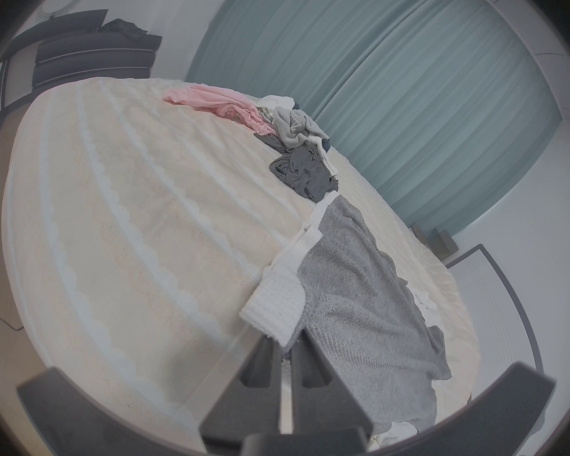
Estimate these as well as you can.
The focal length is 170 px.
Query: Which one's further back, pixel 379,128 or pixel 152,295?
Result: pixel 379,128
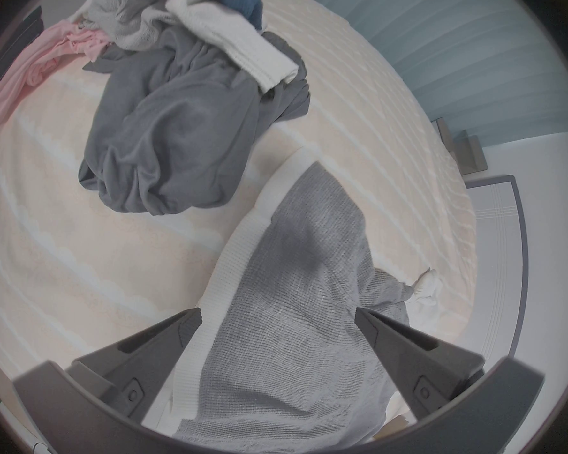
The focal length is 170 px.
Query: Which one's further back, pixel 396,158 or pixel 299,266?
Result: pixel 396,158
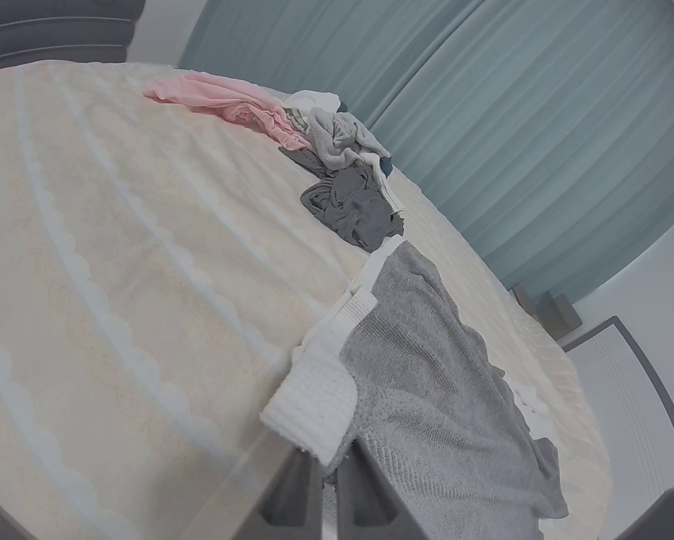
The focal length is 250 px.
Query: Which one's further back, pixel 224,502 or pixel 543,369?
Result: pixel 543,369
